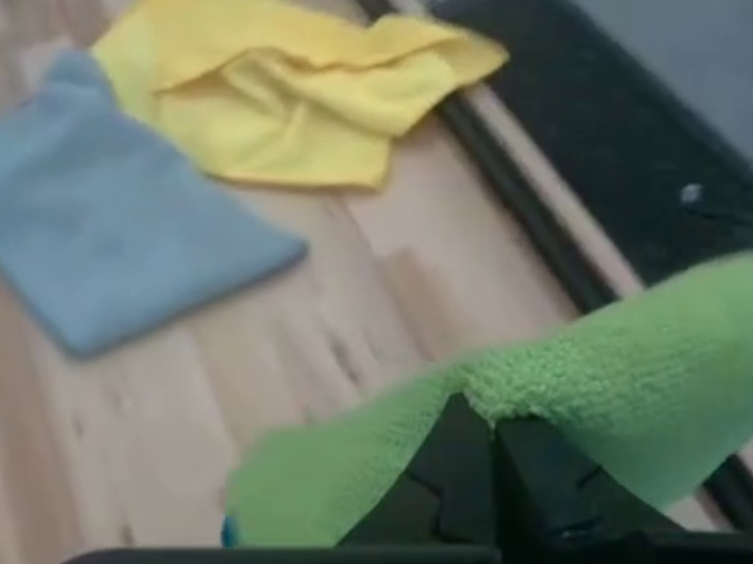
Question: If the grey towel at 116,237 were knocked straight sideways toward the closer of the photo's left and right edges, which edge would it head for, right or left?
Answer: left

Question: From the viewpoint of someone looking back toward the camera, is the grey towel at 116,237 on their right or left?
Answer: right

